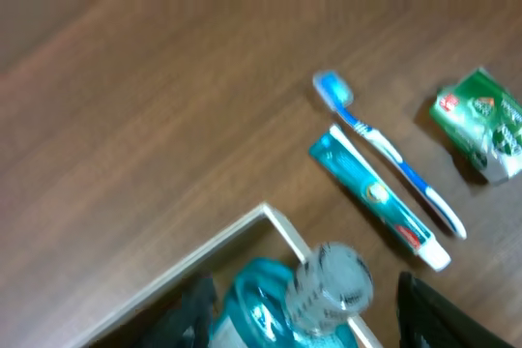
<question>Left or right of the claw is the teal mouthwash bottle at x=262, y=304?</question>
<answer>left</answer>
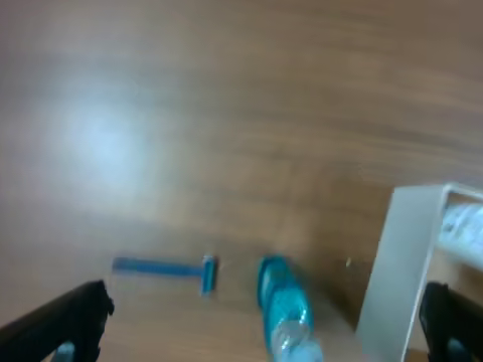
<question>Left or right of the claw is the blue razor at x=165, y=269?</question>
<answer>left</answer>
